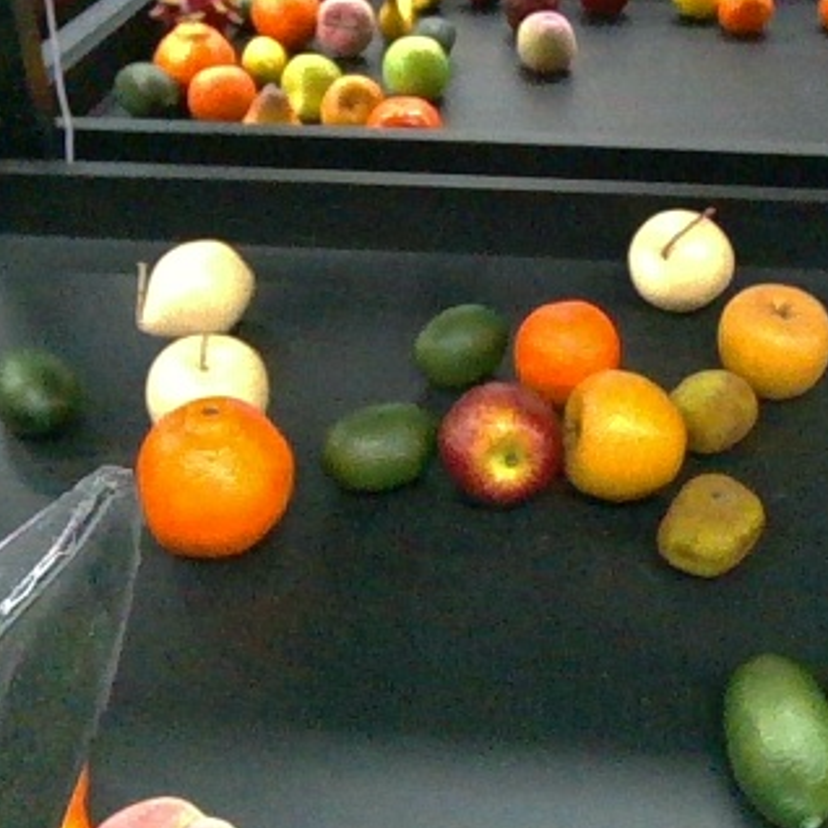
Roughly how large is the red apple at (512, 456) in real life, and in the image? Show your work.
Actual size ≈ 8.4 cm
Opposite edges: (467, 390), (537, 494)
Size in the image = sqrt((537 - 467)^2 + (494 - 390)^2) = 125 px
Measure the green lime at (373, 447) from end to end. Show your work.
Actual size ≈ 7.4 cm
Opposite edges: (324, 447), (433, 447)
Size in the image = 433 - 324 = 109 px
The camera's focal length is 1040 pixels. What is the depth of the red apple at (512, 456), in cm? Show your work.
Distance = focal length * actual size / size in the image = 1040 * 8.4 / 125 = 69.9 cm
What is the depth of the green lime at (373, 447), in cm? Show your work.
Distance = focal length * actual size / size in the image = 1040 * 7.4 / 109 = 70.6 cm
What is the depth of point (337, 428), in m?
0.708
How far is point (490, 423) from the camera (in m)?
0.690
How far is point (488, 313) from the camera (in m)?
0.821
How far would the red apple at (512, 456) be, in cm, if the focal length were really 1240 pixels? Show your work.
Distance = focal length * actual size / size in the image = 1240 * 8.4 / 125 = 83.3 cm
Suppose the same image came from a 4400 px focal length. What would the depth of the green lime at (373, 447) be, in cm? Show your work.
Distance = focal length * actual size / size in the image = 4400 * 7.4 / 109 = 298.7 cm
